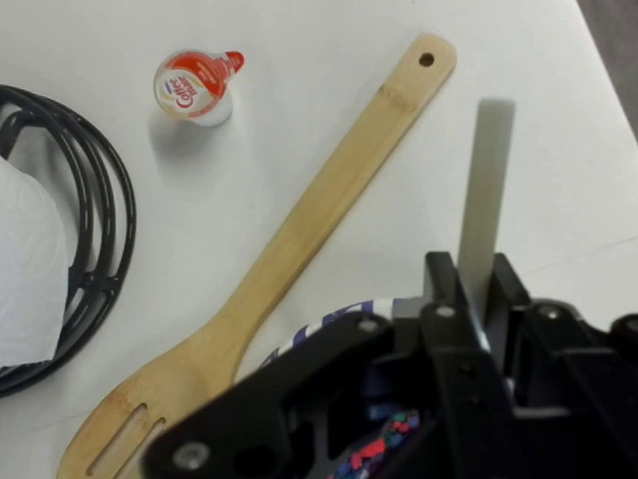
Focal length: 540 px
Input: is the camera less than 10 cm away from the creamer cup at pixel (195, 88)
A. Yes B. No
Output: B
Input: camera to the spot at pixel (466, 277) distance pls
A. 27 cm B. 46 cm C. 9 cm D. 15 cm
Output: D
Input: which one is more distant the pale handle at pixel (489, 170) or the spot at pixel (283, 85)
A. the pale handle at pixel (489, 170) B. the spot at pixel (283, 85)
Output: B
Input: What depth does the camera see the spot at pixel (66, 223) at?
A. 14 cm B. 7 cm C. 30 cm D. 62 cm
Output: C
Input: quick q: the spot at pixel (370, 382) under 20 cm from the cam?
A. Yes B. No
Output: A
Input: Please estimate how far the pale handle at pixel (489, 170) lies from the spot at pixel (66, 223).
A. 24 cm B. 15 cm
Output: A
